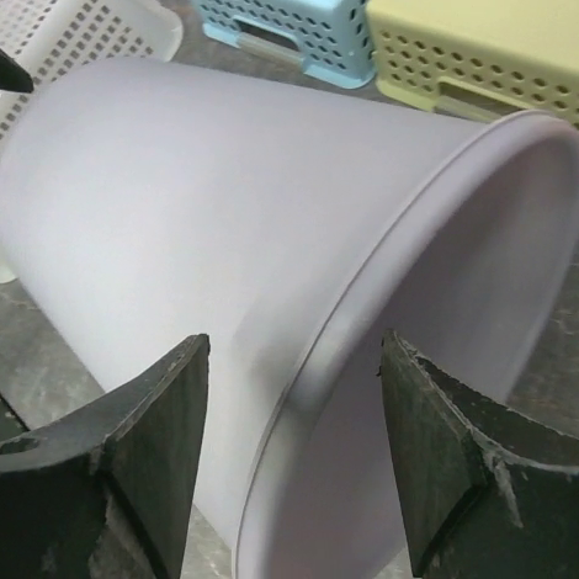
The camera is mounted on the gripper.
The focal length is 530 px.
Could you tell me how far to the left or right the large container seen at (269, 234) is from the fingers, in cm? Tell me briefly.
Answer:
0.9 centimetres left or so.
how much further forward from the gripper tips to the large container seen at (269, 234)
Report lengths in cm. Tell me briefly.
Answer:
4.0 centimetres ahead.
